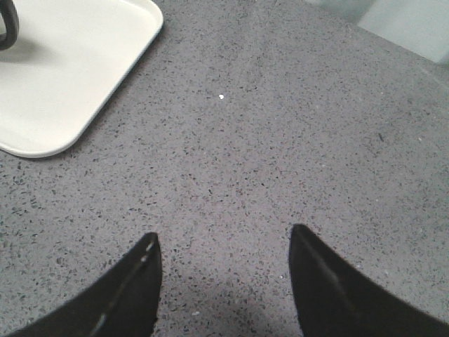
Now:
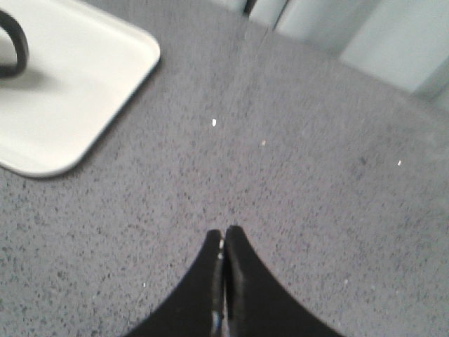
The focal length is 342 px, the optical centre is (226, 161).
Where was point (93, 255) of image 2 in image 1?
[93, 240]
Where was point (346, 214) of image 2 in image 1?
[361, 195]
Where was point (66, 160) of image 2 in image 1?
[63, 139]
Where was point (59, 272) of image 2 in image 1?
[58, 259]
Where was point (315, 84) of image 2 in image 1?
[331, 53]
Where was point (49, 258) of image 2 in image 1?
[47, 244]
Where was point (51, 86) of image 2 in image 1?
[46, 58]
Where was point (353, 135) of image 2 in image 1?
[371, 109]
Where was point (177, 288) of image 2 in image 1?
on the gripper
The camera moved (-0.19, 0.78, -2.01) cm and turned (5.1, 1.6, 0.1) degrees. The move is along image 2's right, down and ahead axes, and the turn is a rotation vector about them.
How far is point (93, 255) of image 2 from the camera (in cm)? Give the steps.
Match in image 1: (93, 240)
Lens distortion: small
Corrected for the turn = (93, 240) rotated by (-5.1, -1.6, -0.1) degrees = (79, 274)
Parallax in y = 274 − 255 = 19 px
Pixels from centre = 274 − 161 = 113 px
Depth = (focal length × move down − pixels from centre × move ahead) ÷ parallax = (342 × 0.78 − 113 × (-2.01)) ÷ 19 = (266.76 − (-227.13)) ÷ 19 = 493.89 ÷ 19 = 26.0 cm
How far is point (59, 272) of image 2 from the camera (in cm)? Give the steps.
Match in image 1: (58, 259)
Lens distortion: small
Corrected for the turn = (58, 259) rotated by (-5.1, -1.6, -0.1) degrees = (41, 295)
Parallax in y = 295 − 272 = 23 px
Pixels from centre = 295 − 161 = 134 px
Depth = (focal length × move down − pixels from centre × move ahead) ÷ parallax = (342 × 0.78 − 134 × (-2.01)) ÷ 23 = (266.76 − (-269.34)) ÷ 23 = 536.1 ÷ 23 = 23.3 cm
